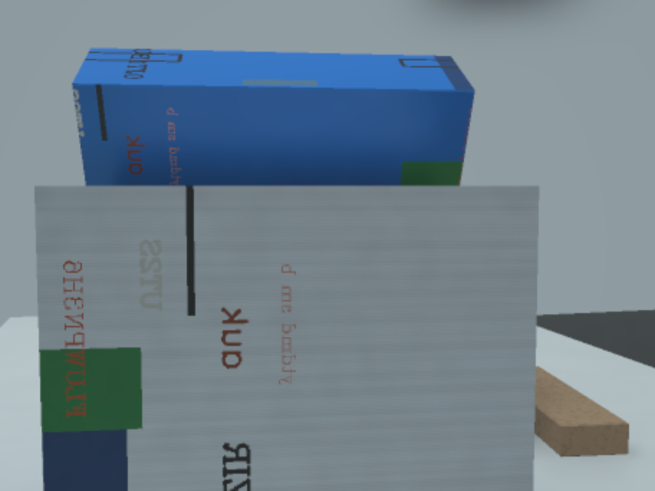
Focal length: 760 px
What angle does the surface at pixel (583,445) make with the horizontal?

90°

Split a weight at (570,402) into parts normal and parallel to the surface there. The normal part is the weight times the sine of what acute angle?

90°

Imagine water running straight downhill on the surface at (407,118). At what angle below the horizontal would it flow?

62°

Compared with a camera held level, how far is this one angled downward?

4°

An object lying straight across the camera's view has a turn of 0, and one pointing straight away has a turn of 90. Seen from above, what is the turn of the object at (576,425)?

85°

